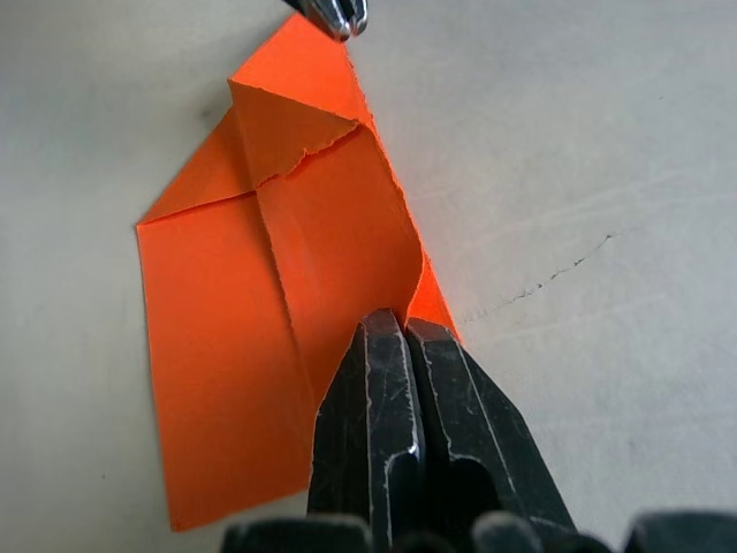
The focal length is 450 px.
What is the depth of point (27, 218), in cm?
12.7
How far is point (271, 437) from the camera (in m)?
0.100
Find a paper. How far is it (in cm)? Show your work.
Location: (282, 236)
Edges: (147, 311), (407, 210)
Apparent size = √((407 − 147)² + (311 − 210)²) = 279 px
Real size ≈ 7.1 cm
Depth = focal length × real size ÷ apparent size = 450 × 7.1 ÷ 279 = 11.5 cm
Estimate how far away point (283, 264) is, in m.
0.116
